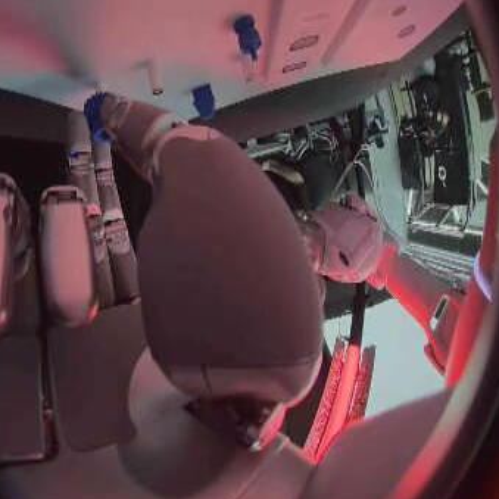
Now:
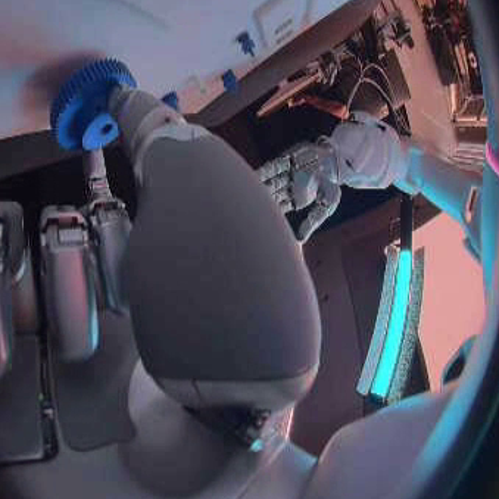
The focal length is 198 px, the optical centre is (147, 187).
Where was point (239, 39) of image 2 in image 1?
[235, 24]
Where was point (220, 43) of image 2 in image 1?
[205, 7]
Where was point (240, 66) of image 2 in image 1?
[225, 85]
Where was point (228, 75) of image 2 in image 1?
[204, 93]
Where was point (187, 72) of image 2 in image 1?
[137, 44]
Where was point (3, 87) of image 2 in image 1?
moved
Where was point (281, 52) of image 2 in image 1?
[276, 94]
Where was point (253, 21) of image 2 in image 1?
out of view
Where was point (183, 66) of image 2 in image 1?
[128, 24]
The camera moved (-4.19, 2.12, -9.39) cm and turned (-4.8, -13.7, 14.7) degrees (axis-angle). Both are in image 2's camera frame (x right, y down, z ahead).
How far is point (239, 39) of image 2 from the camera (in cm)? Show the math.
In image 1: (235, 24)
Lens distortion: too large to triangulate
Depth by eye ≈ 17.1 cm
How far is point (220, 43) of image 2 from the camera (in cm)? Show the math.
In image 1: (205, 7)
Lens distortion: too large to triangulate
Depth by eye ≈ 16.6 cm
